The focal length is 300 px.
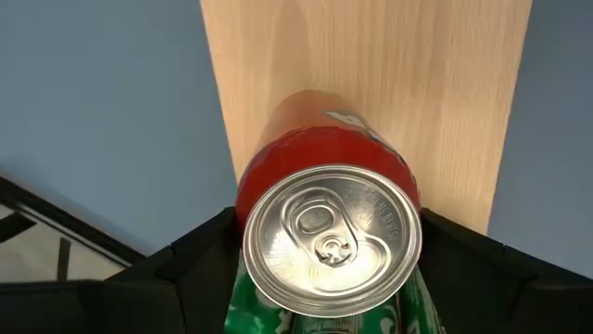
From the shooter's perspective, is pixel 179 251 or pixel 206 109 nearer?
pixel 179 251

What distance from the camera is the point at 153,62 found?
28.1 cm

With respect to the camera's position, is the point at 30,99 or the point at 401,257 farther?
the point at 30,99

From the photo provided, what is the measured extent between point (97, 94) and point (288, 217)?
0.324 meters

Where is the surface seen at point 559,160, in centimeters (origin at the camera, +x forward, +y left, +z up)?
(21.9, -19.2, 0.7)

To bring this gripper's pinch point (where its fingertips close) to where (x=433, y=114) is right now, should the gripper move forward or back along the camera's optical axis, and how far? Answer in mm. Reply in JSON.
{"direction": "forward", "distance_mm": 80}

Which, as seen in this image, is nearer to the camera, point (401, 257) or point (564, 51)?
point (401, 257)

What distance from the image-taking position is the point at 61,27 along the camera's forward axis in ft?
0.960

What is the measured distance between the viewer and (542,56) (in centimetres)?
19.7

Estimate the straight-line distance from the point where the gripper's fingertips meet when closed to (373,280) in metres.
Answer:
0.026

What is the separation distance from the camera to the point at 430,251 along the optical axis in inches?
3.63

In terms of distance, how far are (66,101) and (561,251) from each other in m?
0.504

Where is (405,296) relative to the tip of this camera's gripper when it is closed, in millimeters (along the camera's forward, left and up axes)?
(80, -58, -61)

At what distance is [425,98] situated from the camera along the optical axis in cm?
18.8

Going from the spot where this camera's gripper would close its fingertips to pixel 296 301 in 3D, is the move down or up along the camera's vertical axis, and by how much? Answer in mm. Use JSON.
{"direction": "down", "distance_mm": 22}

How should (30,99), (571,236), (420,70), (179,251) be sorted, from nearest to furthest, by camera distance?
(179,251)
(420,70)
(571,236)
(30,99)

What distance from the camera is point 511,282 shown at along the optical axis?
0.061 metres

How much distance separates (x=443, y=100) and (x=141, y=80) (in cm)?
27.1

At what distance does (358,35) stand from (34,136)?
1.344 ft

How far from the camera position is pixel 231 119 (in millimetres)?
233

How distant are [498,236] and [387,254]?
0.721 ft

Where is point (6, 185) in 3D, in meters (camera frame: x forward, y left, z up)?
(0.391, 0.385, -0.020)

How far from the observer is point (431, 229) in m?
0.091

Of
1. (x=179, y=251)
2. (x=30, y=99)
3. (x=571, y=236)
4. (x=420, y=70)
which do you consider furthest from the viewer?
(x=30, y=99)

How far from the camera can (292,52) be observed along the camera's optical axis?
0.201 m

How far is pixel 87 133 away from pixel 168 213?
12.9 centimetres

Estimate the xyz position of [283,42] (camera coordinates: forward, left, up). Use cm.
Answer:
(20.0, 1.0, 8.5)
